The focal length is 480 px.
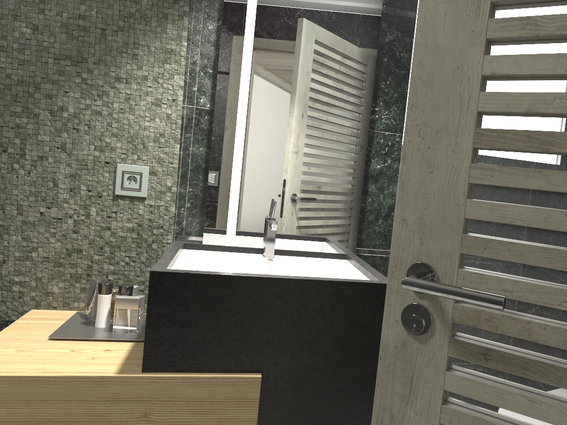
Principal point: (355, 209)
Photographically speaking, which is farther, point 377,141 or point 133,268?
point 377,141

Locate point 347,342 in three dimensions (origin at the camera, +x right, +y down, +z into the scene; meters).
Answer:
(-0.03, 0.46, 1.66)

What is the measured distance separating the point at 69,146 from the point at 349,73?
47.3 inches

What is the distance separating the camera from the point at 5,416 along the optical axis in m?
1.40

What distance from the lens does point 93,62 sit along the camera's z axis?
6.39 feet

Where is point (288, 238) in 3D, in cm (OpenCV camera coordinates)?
(-30, 13, 216)

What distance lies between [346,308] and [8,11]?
5.66 ft

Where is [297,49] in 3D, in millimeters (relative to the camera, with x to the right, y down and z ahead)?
(-255, -690, 2094)

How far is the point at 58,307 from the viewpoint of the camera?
6.55 ft

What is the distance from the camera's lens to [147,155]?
203 centimetres

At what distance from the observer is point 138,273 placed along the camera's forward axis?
6.74 ft

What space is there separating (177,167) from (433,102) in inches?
57.2

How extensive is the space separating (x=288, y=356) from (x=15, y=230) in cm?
125

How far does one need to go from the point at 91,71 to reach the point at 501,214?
71.0 inches

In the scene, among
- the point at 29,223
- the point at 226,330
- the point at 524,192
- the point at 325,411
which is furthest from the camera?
the point at 29,223

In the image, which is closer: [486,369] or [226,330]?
[486,369]

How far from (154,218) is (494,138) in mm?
1629

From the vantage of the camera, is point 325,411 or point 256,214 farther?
point 256,214

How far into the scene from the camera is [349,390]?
1675mm

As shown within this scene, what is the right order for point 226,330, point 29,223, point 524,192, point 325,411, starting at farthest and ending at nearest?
point 29,223 → point 325,411 → point 226,330 → point 524,192

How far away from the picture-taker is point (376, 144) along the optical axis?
226cm

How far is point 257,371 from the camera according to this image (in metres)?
1.59

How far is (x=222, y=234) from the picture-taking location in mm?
2084
